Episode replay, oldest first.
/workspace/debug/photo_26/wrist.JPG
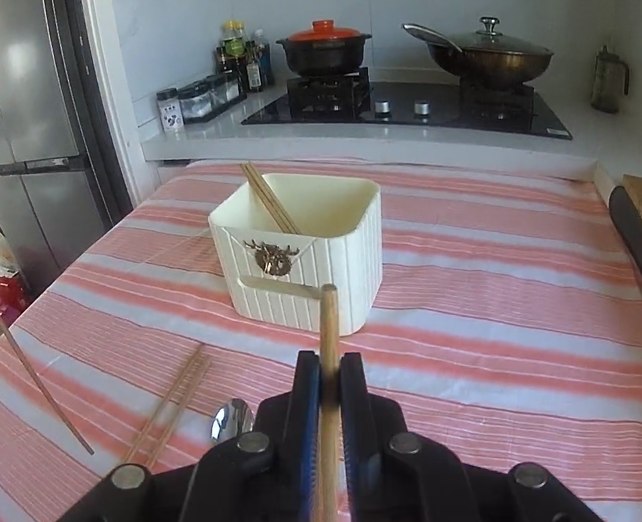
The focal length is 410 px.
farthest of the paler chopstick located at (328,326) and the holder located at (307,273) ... holder
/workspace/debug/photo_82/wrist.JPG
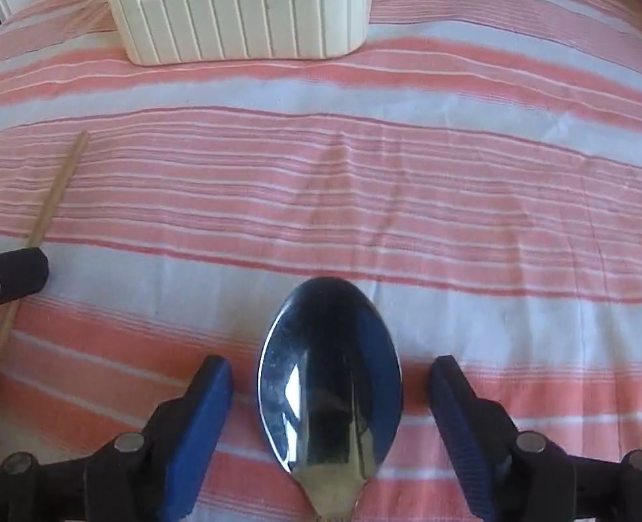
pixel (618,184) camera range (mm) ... 155
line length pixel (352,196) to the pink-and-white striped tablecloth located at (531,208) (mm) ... 74
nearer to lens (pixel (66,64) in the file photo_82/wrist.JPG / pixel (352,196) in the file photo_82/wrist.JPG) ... pixel (352,196) in the file photo_82/wrist.JPG
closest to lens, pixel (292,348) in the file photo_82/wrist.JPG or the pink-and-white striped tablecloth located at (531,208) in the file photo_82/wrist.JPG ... pixel (292,348) in the file photo_82/wrist.JPG
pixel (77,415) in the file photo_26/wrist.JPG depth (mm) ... 356
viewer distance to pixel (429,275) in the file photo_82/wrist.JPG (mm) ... 137
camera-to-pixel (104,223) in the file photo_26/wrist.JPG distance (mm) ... 1059
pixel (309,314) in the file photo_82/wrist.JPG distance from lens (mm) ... 111
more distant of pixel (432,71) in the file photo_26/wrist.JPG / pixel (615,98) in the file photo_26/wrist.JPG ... pixel (432,71) in the file photo_26/wrist.JPG
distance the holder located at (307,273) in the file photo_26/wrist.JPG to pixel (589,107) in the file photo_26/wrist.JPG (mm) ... 1056
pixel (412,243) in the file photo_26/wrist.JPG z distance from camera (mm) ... 548
